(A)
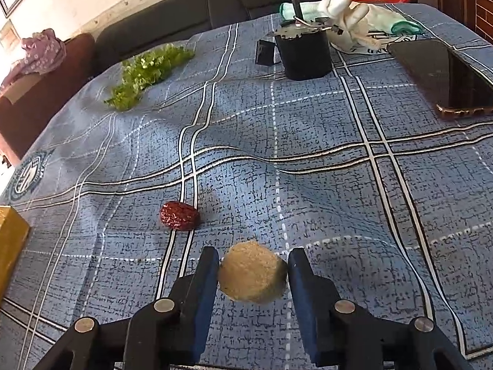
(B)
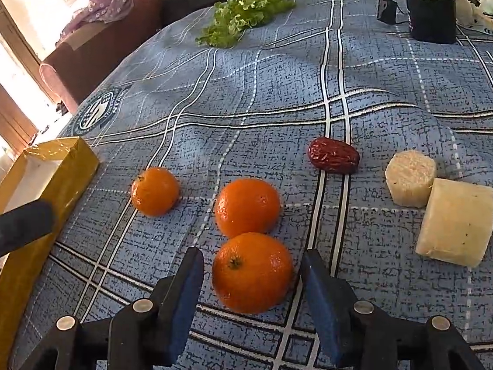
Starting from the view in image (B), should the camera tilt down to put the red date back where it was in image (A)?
no

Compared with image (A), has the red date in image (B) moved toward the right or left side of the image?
right

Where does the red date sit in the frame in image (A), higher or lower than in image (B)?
lower

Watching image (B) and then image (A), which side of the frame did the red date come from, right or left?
right

